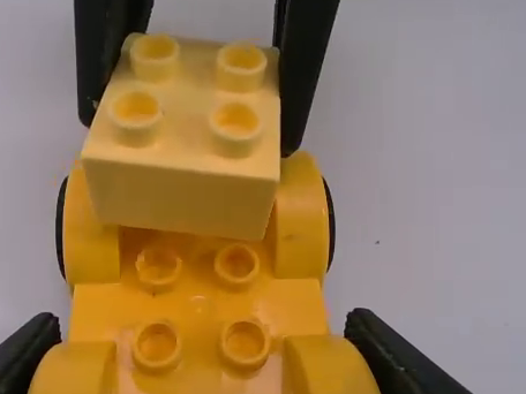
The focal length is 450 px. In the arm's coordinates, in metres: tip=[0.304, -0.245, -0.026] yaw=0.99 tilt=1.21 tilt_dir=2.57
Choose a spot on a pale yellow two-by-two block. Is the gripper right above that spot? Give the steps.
Pale yellow two-by-two block: at (182, 131)
Going straight down, the gripper lands at: (207, 336)
Error right in the picture ≈ -0.003 m
Error up in the picture ≈ 0.019 m
Picture right, in the arm's axes = (cos(yaw), sin(yaw)) = (cos(0.99), sin(0.99)) = (0.549, 0.836)
Picture up, in the arm's axes = (-sin(yaw), cos(yaw)) = (-0.836, 0.549)
Move = error right × picture right + error up × picture up = -0.003 × (0.549, 0.836) + 0.019 × (-0.836, 0.549) = (-0.018, 0.008) m
New position = tip + move = (0.304, -0.245) + (-0.018, 0.008) = (0.286, -0.237) m
Length of the move = √((-0.018)² + 0.008²) = 0.01970 m
Lined up (within 0.02 m)? 0.01970 < 0.02, so yes
